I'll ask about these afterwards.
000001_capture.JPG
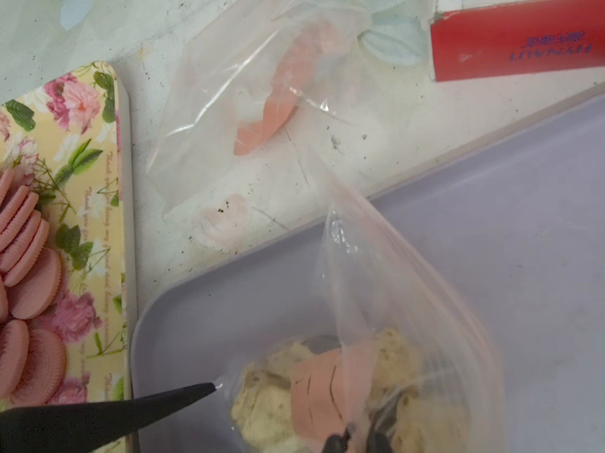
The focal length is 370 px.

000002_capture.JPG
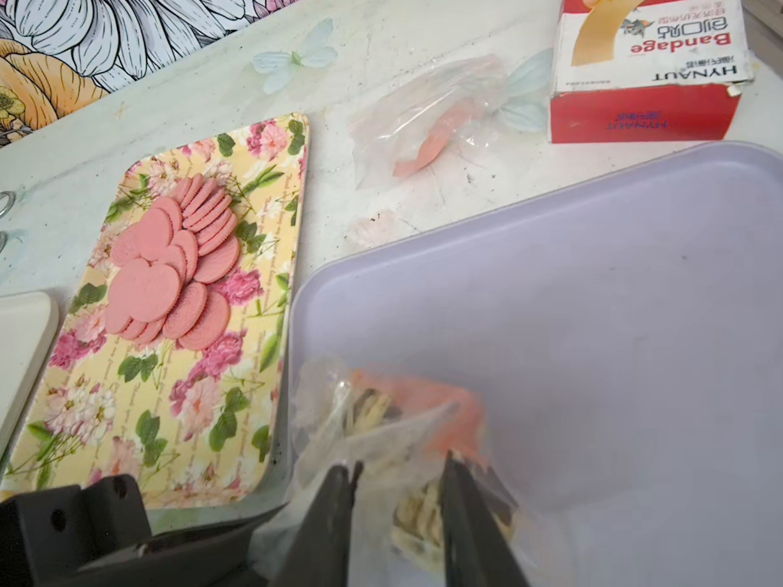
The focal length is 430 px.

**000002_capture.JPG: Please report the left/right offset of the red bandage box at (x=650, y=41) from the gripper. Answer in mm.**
161 mm right.

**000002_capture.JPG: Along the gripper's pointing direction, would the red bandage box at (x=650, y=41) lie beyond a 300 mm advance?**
No.

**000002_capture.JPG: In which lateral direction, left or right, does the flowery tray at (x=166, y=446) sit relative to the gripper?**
Left.

